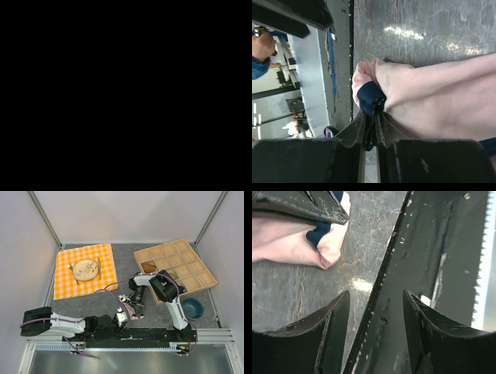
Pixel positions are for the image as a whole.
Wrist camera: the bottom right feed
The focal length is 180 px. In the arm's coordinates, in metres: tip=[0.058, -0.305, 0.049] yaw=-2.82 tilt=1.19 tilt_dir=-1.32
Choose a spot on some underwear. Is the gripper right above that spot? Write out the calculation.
Underwear: at (282, 243)
Spot straight below the gripper: (371, 302)
Gap right in the picture ≈ -0.088 m
Gap up in the picture ≈ 0.050 m
Picture right, in the arm's axes = (cos(yaw), sin(yaw)) = (cos(-2.82), sin(-2.82)) = (-0.949, -0.316)
Picture up, in the arm's axes = (-sin(yaw), cos(yaw)) = (0.316, -0.949)
Move = gap right × picture right + gap up × picture up = -0.088 × (-0.949, -0.316) + 0.050 × (0.316, -0.949) = (0.099, -0.020) m
Target = tip + move = (0.058, -0.305) + (0.099, -0.020) = (0.157, -0.325) m
Length of the move = √(0.099² + (-0.020)²) = 0.101 m
Lined up (within 0.02 m)? 0.101 ≥ 0.02, so no
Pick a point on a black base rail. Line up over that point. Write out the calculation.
Black base rail: at (429, 246)
Spot straight below the gripper: (371, 302)
Gap right in the picture ≈ 0.073 m
Gap up in the picture ≈ 0.071 m
Picture right, in the arm's axes = (cos(yaw), sin(yaw)) = (cos(-2.82), sin(-2.82)) = (-0.949, -0.316)
Picture up, in the arm's axes = (-sin(yaw), cos(yaw)) = (0.316, -0.949)
Move = gap right × picture right + gap up × picture up = 0.073 × (-0.949, -0.316) + 0.071 × (0.316, -0.949) = (-0.047, -0.090) m
Target = tip + move = (0.058, -0.305) + (-0.047, -0.090) = (0.011, -0.395) m
Length of the move = √((-0.047)² + (-0.090)²) = 0.102 m
Lined up before the move (within 0.02 m)? 0.102 ≥ 0.02, so no
